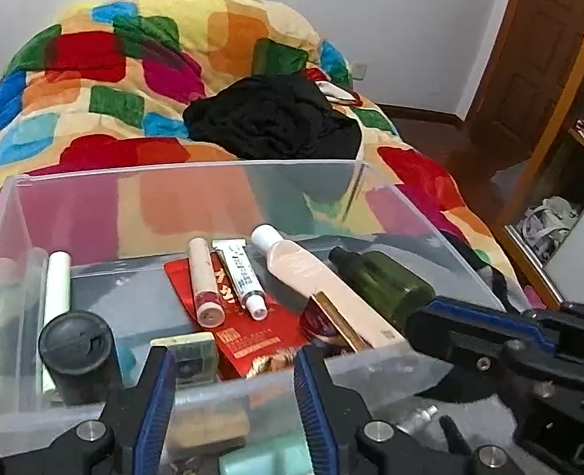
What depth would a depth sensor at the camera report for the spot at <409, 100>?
2204 mm
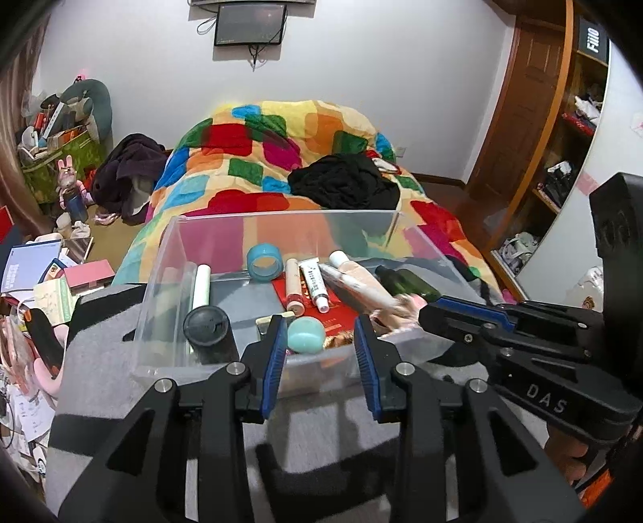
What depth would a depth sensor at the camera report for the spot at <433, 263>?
230 mm
